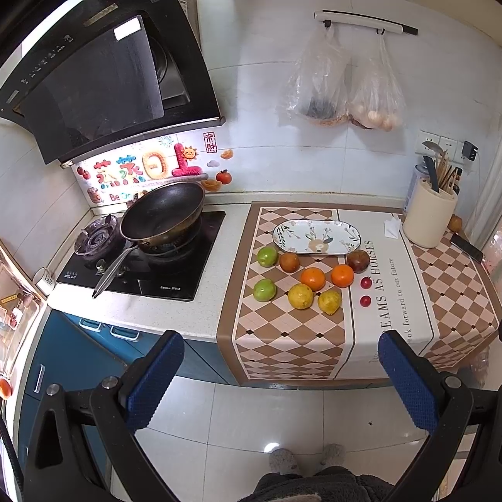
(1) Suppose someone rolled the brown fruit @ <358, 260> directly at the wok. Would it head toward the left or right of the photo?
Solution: Left.
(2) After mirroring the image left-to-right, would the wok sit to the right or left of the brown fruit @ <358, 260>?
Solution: Right.
